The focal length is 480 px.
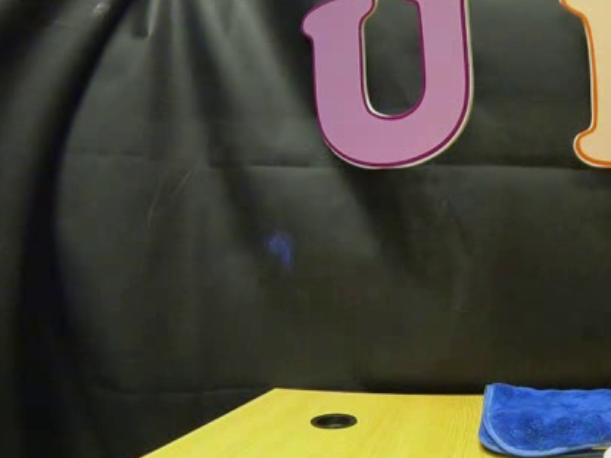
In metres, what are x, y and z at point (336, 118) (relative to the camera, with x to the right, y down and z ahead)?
(0.035, -0.174, 0.644)

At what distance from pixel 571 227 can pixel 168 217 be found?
0.551 metres

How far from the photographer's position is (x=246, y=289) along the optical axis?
0.677 m

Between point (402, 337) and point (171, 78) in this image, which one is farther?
point (171, 78)

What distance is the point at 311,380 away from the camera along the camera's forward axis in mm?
656

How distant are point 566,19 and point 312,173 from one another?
42.9cm

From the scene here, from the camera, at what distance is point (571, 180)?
20.04 inches

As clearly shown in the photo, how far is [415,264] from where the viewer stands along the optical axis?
60.2 cm

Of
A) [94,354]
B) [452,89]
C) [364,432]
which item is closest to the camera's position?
[364,432]

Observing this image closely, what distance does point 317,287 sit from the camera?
2.148ft

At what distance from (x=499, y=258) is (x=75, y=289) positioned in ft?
1.950

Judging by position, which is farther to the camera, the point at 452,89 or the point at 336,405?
the point at 336,405

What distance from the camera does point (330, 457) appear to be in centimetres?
38.3

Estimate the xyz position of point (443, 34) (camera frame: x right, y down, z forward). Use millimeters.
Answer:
(140, -261, 492)

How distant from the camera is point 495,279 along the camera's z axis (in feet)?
1.823

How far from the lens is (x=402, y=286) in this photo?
0.611 meters

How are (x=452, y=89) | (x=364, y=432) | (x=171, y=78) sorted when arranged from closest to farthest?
(x=364, y=432) < (x=452, y=89) < (x=171, y=78)

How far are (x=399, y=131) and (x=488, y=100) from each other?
0.404 feet

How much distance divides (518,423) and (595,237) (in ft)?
0.974

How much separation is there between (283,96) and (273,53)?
0.288 feet

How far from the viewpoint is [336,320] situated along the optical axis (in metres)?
0.644

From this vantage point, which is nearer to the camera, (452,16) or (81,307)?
(452,16)

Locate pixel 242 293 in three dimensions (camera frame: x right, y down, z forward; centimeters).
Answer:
(-9.4, 10.2, 67.6)
